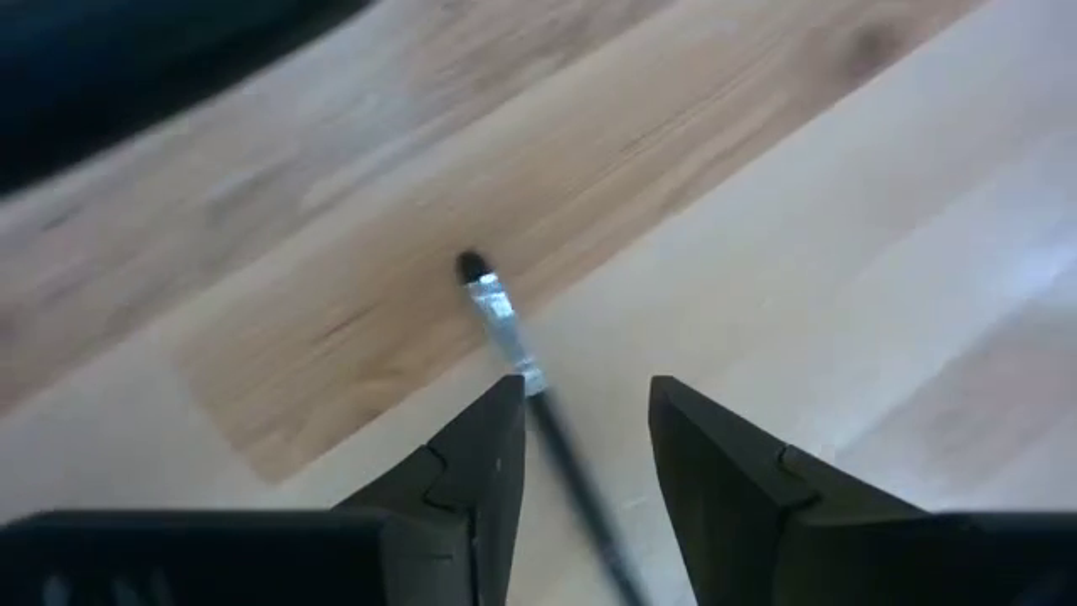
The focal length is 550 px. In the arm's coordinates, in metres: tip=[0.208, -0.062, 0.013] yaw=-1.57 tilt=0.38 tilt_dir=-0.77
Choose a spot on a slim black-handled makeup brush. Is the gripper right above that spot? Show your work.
Slim black-handled makeup brush: pixel (514, 344)
Going straight down, the gripper lands at: (553, 377)
Gap right in the image ~ -0.010 m
Gap up in the image ~ 0.009 m
Image right, in the arm's axes = (cos(yaw), sin(yaw)) = (cos(-1.57), sin(-1.57)) = (0.001, -1.000)
Image up, in the arm's axes = (-sin(yaw), cos(yaw)) = (1.000, 0.001)
Move = gap right * image right + gap up * image up = -0.010 * (0.001, -1.000) + 0.009 * (1.000, 0.001) = (0.009, 0.010) m
New position = tip + move = (0.208, -0.062) + (0.009, 0.010) = (0.217, -0.052) m
Length of the move = sqrt(0.009**2 + 0.010**2) = 0.013 m
Lined up (within 0.02 m)? 0.013 < 0.02, so yes
